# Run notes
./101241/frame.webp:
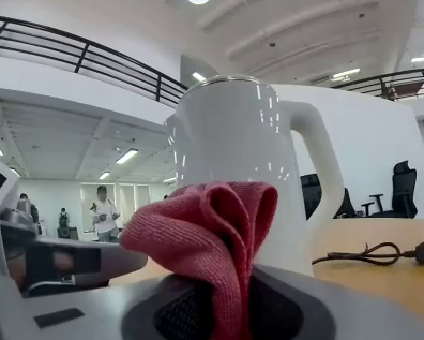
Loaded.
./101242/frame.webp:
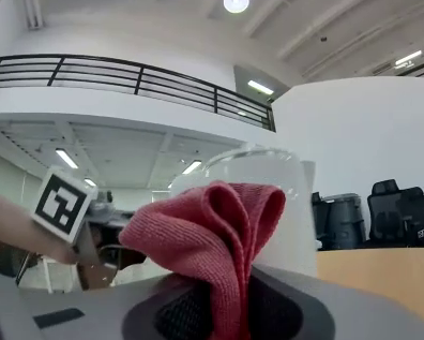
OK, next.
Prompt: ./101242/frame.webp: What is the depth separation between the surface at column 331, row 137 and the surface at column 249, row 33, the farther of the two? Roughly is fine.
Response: roughly 1.9 metres

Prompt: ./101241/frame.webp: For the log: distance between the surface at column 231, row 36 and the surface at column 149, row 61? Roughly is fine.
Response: roughly 3.0 metres

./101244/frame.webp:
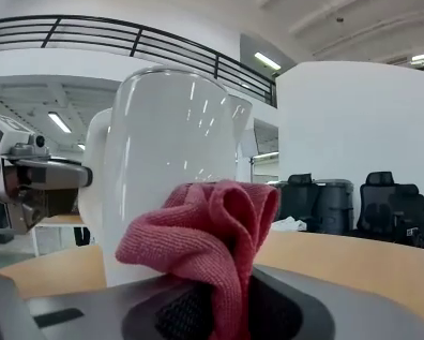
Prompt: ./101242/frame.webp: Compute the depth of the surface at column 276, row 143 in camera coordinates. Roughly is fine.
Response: roughly 3.6 metres

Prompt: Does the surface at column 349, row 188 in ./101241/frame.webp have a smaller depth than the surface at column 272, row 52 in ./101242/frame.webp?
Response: yes

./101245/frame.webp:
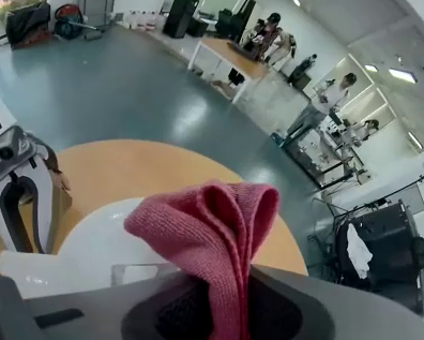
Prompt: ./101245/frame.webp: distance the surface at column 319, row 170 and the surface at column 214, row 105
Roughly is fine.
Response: roughly 2.0 metres

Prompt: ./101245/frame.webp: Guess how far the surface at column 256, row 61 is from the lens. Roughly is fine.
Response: roughly 2.4 metres

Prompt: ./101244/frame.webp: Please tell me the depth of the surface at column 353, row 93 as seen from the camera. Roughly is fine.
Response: roughly 2.0 metres

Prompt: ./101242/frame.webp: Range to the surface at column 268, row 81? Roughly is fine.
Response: roughly 5.0 metres

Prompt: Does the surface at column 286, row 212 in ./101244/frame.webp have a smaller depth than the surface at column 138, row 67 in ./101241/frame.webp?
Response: yes

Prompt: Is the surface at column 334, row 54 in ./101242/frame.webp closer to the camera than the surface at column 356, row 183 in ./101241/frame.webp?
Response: no

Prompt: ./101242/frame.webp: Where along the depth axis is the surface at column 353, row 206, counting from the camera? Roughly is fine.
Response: roughly 1.5 metres

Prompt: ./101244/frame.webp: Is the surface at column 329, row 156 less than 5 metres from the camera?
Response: yes

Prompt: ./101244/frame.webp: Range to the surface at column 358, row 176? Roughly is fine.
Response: roughly 1.9 metres

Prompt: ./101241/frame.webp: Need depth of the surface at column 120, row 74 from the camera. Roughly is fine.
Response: roughly 2.8 metres

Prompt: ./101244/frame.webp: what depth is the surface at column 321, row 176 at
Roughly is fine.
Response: roughly 2.5 metres

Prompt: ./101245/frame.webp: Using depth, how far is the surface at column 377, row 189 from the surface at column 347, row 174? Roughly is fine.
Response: roughly 0.5 metres

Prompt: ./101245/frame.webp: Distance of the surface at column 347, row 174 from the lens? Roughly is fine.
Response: roughly 1.9 metres

